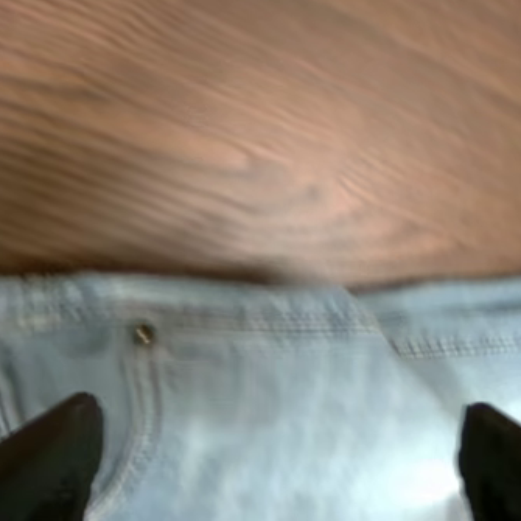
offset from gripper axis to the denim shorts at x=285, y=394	right: 1 millimeter; down: 110 millimeters
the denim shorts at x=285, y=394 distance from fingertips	167 millimeters
